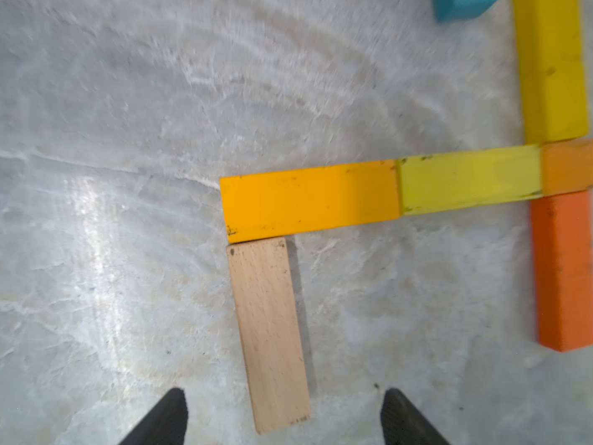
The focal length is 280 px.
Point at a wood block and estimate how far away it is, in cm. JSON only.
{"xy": [258, 258], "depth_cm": 13.6}
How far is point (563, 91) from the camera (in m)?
0.159
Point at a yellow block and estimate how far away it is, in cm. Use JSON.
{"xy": [445, 182], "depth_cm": 14.9}
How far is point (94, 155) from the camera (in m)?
0.131
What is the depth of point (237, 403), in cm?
15.1
